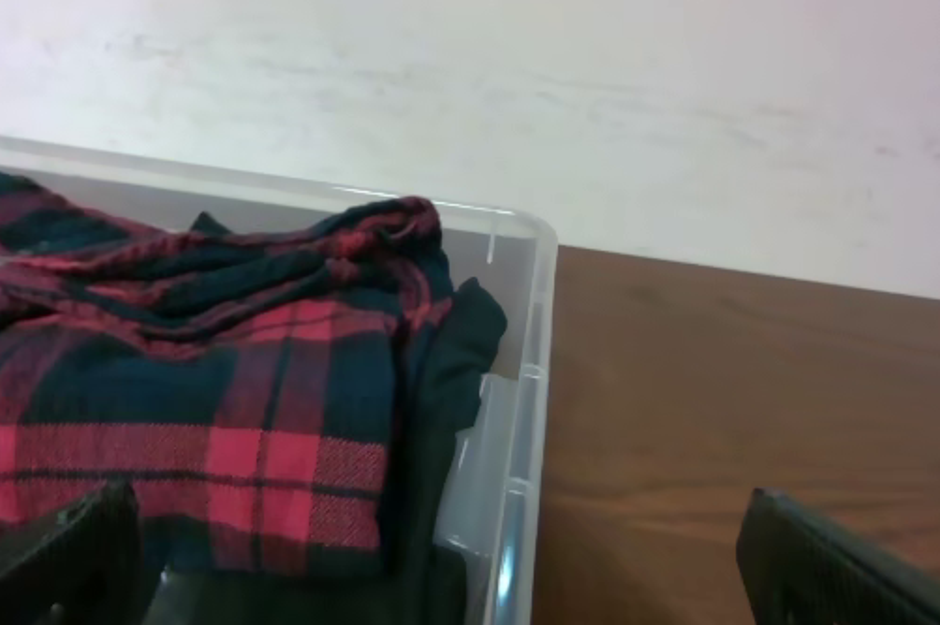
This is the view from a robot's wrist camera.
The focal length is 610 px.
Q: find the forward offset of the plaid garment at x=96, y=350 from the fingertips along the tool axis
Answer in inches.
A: 3.5
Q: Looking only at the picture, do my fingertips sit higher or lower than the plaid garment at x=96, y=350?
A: lower
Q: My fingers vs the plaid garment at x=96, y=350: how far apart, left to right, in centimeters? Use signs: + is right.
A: -10.4
